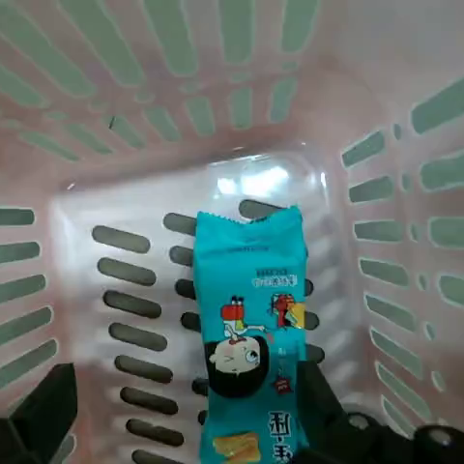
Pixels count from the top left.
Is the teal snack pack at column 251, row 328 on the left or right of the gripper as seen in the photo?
right
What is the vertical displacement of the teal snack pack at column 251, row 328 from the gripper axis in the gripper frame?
1.2 cm up
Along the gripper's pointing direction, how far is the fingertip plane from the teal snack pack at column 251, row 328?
1.1 cm
